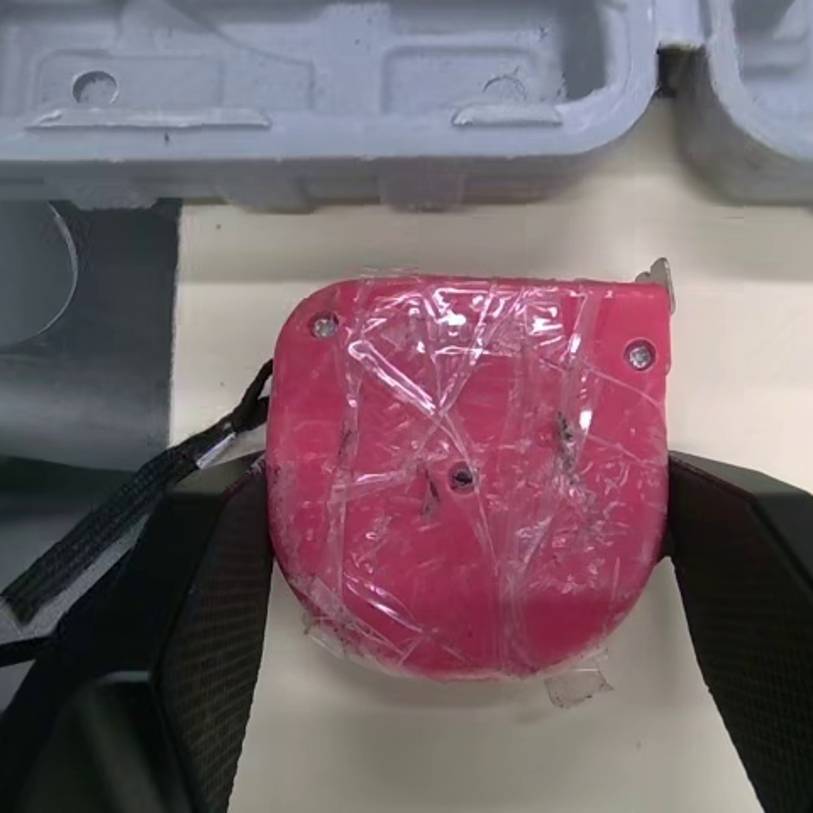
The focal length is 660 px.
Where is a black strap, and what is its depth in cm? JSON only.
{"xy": [107, 524], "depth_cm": 10.8}
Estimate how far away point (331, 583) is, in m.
0.087
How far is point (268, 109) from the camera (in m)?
0.111
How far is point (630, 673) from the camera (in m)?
0.097
